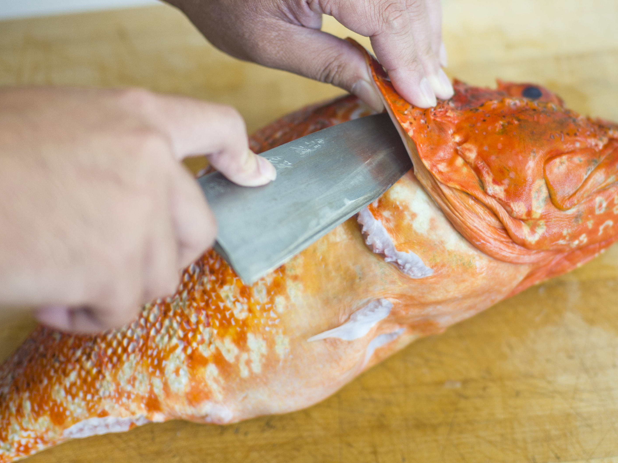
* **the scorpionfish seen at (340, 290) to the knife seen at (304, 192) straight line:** 68 mm.
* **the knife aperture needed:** 46 mm.
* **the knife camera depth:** 316 mm.
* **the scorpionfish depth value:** 361 mm.
